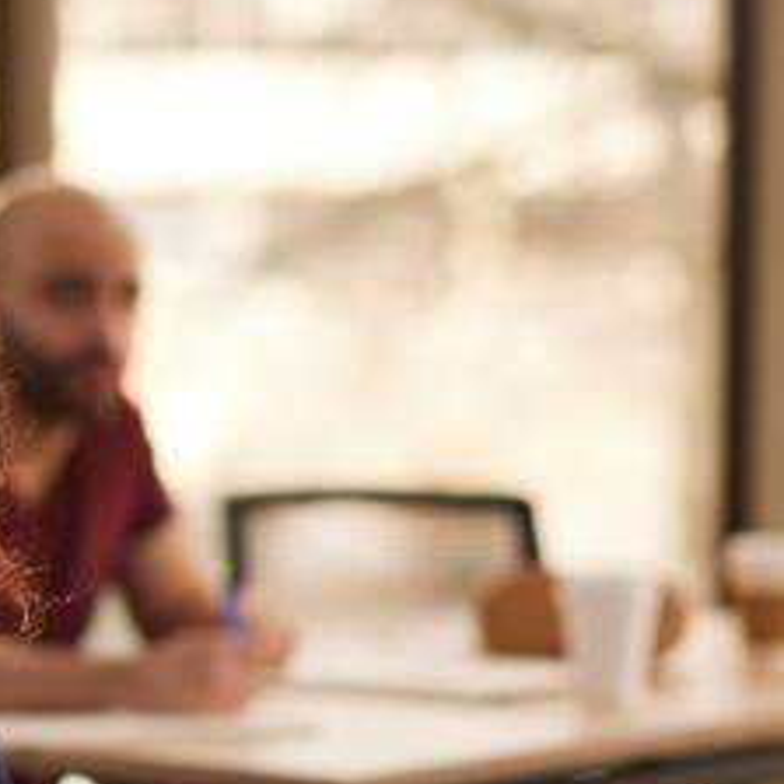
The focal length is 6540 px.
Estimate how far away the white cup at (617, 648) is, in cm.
791.6
